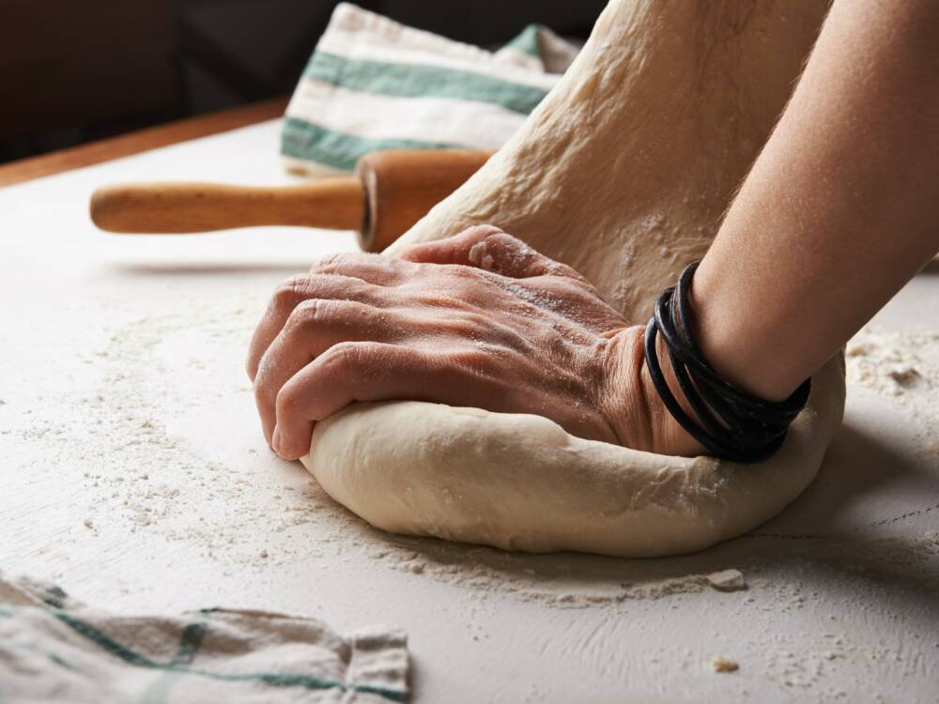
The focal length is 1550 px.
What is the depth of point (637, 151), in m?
0.585
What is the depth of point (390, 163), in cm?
74.3
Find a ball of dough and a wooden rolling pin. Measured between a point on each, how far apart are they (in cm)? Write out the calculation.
Ball of dough: pixel (554, 477), depth ≈ 46.2 cm
Wooden rolling pin: pixel (307, 206), depth ≈ 75.1 cm
Difference across the image ≈ 15.0 cm
Depth difference = 75.1 - 46.2 = 28.9 cm
Total distance = √(difference across the image² + depth difference²) = √(15.0² + 28.9²) = 32.6 cm
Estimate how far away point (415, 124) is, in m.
0.879
